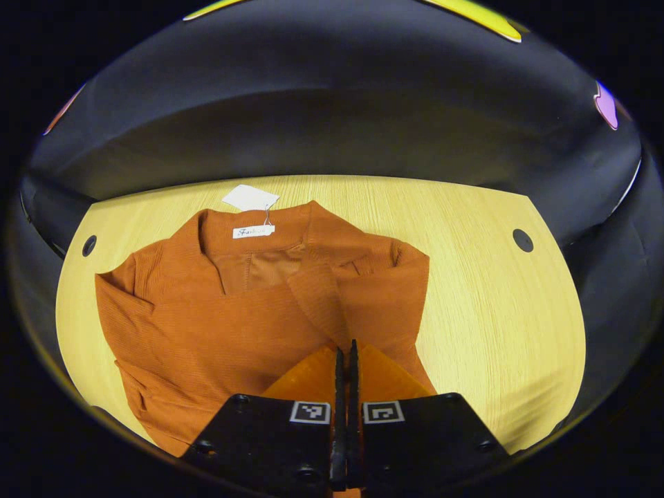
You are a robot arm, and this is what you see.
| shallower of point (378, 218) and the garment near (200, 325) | The garment near (200, 325) |
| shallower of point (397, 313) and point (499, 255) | Point (397, 313) |
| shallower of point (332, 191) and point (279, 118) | Point (279, 118) |
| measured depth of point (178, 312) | 0.195 m |
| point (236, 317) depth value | 0.198 m |
